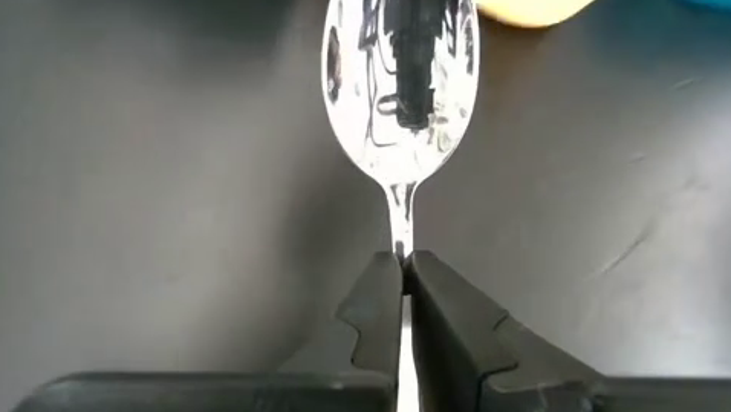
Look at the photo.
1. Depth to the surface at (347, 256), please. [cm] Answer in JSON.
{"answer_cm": 18.4}
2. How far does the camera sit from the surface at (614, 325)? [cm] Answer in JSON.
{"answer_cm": 20.2}
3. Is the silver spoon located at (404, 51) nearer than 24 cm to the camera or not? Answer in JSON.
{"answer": true}
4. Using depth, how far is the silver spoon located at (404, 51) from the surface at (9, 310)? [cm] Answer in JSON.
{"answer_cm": 14.5}
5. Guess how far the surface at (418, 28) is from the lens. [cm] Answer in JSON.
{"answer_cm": 9.9}
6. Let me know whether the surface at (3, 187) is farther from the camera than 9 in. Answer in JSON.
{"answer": false}
